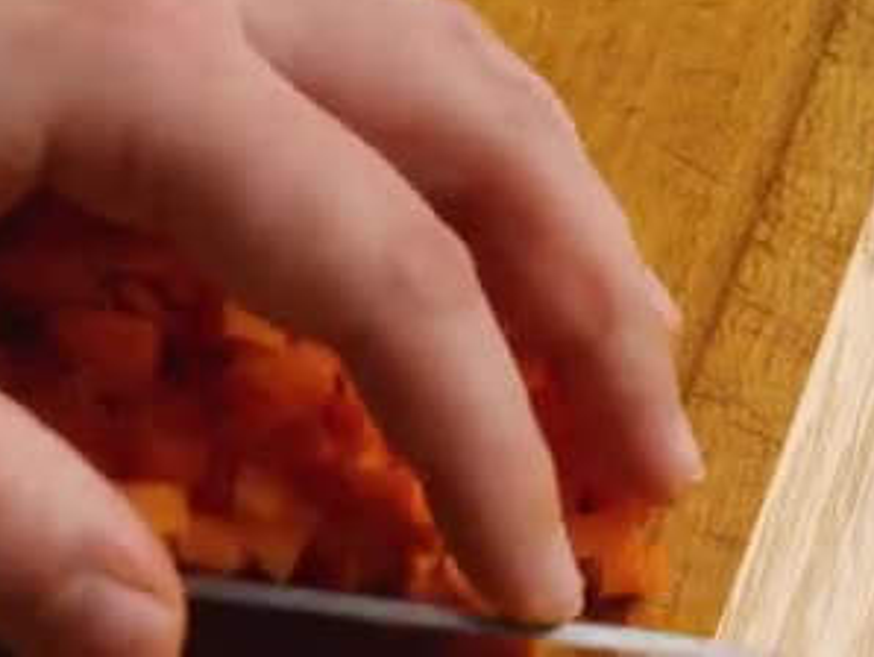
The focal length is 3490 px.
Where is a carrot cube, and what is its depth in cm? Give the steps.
Pixel: (109, 344)
Opposite edges: (51, 321), (153, 365)
Size in pixels = sqrt((153 - 51)**2 + (365 - 321)**2) = 111 px
True size ~ 1.4 cm
Depth = focal length * true size / size in pixels = 3490 * 1.4 / 111 = 44.0 cm
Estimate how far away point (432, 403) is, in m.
0.41
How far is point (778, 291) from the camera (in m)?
0.48
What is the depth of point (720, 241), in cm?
47.9
